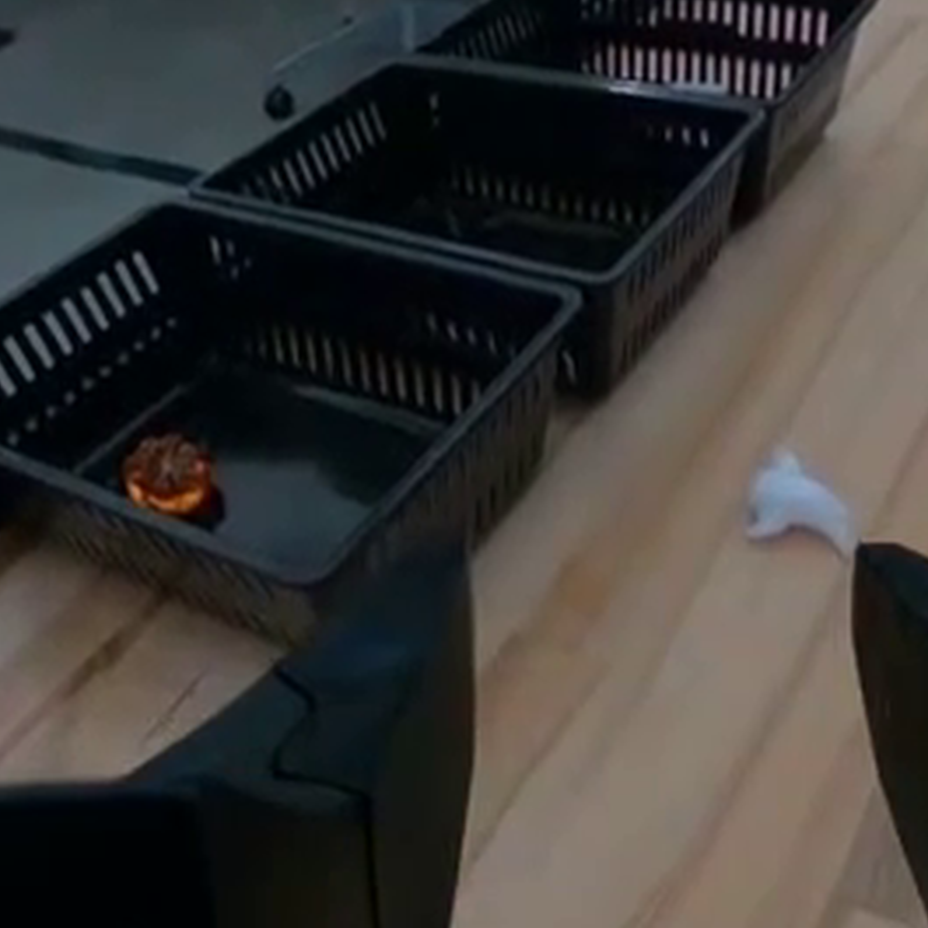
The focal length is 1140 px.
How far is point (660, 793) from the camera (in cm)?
23.5
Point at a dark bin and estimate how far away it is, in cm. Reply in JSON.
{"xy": [705, 33], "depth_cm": 47.1}
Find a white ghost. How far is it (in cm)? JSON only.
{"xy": [793, 502], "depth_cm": 28.9}
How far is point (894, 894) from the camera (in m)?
0.214
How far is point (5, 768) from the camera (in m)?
0.254
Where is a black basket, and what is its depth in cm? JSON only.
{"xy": [316, 348], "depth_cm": 35.0}
